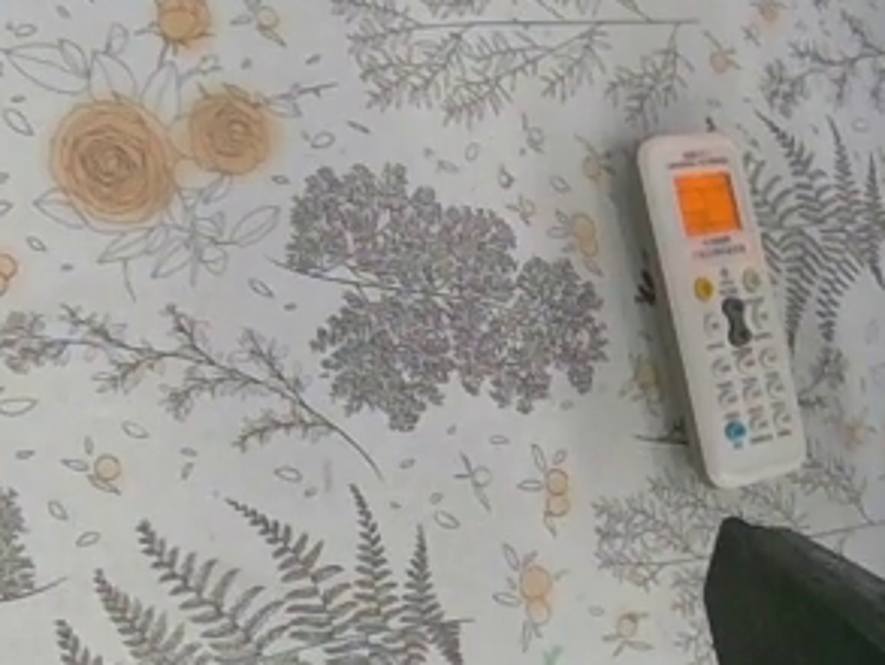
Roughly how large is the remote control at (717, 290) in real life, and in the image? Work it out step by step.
Real span ~ 13.1 cm
Edges: (683, 134), (759, 479)
Span in the image = sqrt((759 - 683)**2 + (479 - 134)**2) = 353 px
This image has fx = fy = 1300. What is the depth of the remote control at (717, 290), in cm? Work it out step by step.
Depth = focal length * real span / span in the image = 1300 * 13.1 / 353 = 48.2 cm
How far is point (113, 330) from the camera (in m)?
0.387
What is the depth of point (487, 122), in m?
0.466
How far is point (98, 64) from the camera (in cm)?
39.7
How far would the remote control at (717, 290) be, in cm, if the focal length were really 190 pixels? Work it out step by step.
Depth = focal length * real span / span in the image = 190 * 13.1 / 353 = 7.1 cm
